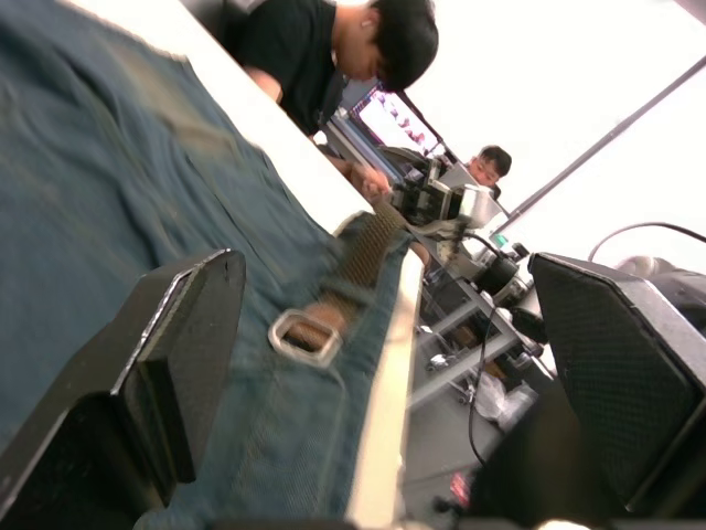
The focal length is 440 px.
- est. distance the surface at (x=425, y=219) to the surface at (x=618, y=478) (mm): 423
- the surface at (x=355, y=244) z-depth (mm): 458
- the surface at (x=166, y=116) or the surface at (x=425, y=219) nearer camera: surface at (x=166, y=116)
